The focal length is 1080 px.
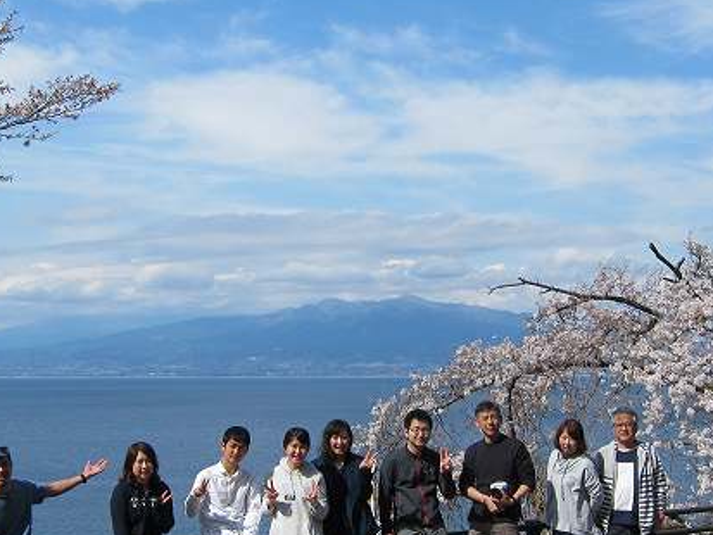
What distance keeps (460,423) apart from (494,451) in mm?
13904

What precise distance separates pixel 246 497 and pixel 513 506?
2230 mm

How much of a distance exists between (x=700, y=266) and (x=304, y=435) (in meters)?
11.6

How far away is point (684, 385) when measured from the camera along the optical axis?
53.2 feet

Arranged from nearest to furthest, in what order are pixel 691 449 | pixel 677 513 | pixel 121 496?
pixel 121 496 < pixel 677 513 < pixel 691 449

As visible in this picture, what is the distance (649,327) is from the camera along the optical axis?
17.9 meters

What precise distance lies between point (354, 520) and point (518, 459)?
1.48 m

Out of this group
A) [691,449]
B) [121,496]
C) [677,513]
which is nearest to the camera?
[121,496]

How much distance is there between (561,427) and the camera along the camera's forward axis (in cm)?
925

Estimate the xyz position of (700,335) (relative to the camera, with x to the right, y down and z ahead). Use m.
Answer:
(5.37, 1.07, 16.71)

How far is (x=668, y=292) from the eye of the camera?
1730 cm

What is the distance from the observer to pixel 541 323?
735 inches

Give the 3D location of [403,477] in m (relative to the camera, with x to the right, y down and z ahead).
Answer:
(0.39, 1.73, 8.90)

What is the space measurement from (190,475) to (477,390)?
1770 inches

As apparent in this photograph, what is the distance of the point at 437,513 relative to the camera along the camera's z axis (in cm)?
882

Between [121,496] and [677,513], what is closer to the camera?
[121,496]

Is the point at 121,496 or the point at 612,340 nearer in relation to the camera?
the point at 121,496

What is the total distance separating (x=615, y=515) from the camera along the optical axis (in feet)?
30.2

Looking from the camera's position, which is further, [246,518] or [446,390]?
[446,390]

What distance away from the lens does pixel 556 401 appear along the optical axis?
1951 centimetres

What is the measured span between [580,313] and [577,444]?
30.9 ft

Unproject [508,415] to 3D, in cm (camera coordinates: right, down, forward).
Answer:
(265, 257, 1874)

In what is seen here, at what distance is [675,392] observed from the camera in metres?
16.3
